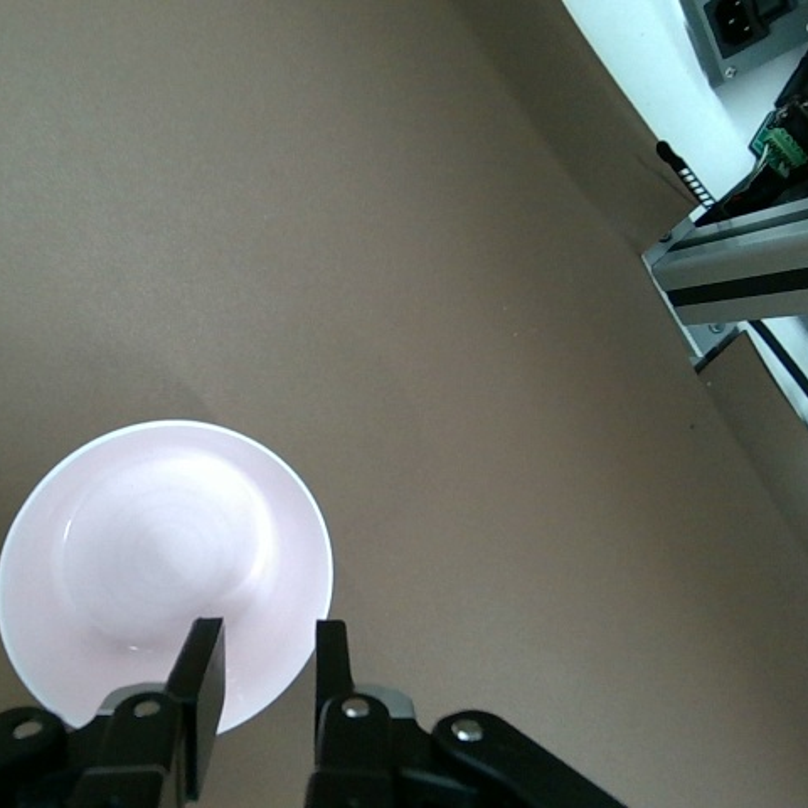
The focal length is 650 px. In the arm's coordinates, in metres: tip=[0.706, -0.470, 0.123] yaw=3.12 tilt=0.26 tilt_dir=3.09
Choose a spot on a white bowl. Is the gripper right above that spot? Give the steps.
White bowl: at (172, 522)
Where the gripper would land: (212, 530)
Error right in the picture ≈ -0.016 m
Error up in the picture ≈ 0.005 m
Picture right, in the arm's axes = (cos(yaw), sin(yaw)) = (cos(3.12), sin(3.12)) = (-1.000, 0.022)
Picture up, in the arm's axes = (-sin(yaw), cos(yaw)) = (-0.022, -1.000)
Move = error right × picture right + error up × picture up = -0.016 × (-1.000, 0.022) + 0.005 × (-0.022, -1.000) = (0.016, -0.005) m
Goal = tip + move = (0.706, -0.470) + (0.016, -0.005) = (0.722, -0.475) m
Length of the move = √(0.016² + (-0.005)²) = 0.017 m
Lined up (within 0.02 m)? 0.017 < 0.02, so yes
